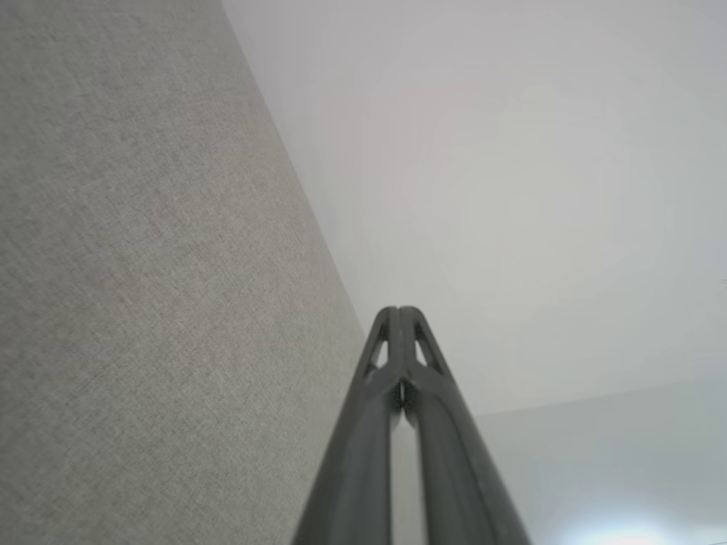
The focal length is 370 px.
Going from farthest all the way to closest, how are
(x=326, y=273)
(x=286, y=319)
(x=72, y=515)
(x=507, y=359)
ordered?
1. (x=507, y=359)
2. (x=326, y=273)
3. (x=286, y=319)
4. (x=72, y=515)

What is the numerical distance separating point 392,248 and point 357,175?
14.2cm

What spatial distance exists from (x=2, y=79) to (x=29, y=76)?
0.013 metres

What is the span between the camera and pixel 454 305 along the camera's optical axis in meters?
0.702

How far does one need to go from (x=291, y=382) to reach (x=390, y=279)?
419 millimetres

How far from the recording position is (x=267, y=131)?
378mm

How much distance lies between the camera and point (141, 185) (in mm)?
210

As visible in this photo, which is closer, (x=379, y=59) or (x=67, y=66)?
(x=67, y=66)

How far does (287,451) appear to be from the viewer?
10.86 inches

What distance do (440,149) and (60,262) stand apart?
49.2 centimetres

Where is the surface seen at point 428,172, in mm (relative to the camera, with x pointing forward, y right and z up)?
(576, 102, 159)

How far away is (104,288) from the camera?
0.588ft

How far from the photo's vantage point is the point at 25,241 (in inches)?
6.06

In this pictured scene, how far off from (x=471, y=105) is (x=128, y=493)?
534 millimetres

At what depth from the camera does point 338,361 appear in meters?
0.395

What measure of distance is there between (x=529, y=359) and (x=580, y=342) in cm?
10.3

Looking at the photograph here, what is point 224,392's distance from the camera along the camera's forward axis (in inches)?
9.14

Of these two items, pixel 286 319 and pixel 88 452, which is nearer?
pixel 88 452

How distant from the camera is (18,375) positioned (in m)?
0.144

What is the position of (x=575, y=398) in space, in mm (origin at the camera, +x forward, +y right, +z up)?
(784, 464, -278)

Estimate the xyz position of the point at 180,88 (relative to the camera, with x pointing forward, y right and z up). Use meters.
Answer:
(0.260, -0.124, 0.126)

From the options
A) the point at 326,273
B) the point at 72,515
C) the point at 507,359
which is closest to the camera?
the point at 72,515

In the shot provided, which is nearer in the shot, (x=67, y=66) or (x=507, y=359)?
(x=67, y=66)
